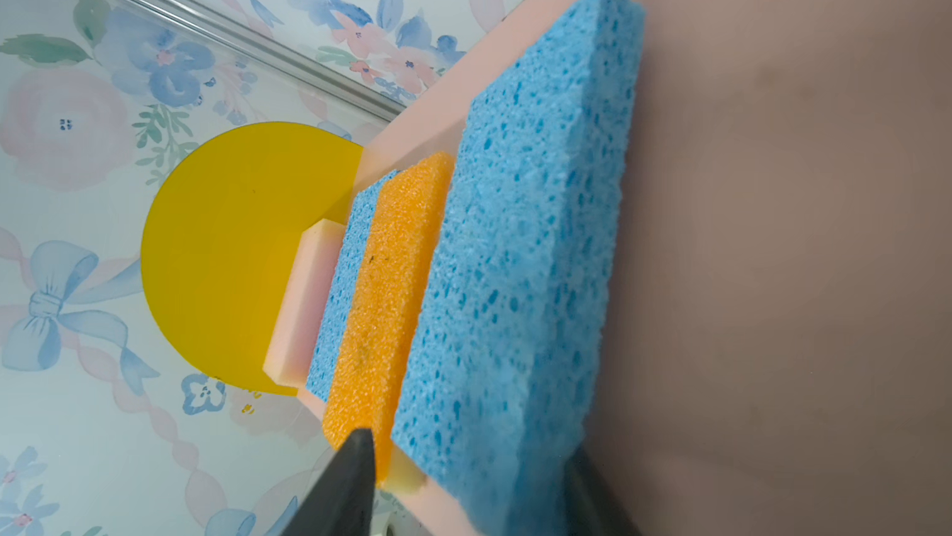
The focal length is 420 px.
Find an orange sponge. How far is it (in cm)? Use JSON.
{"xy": [405, 228], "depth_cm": 17.7}
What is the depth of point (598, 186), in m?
0.093
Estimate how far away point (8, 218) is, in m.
0.505
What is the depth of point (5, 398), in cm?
48.5
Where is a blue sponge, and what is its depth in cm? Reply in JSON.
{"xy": [506, 346], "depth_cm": 9.2}
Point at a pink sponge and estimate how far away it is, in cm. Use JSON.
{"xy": [296, 330], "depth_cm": 26.8}
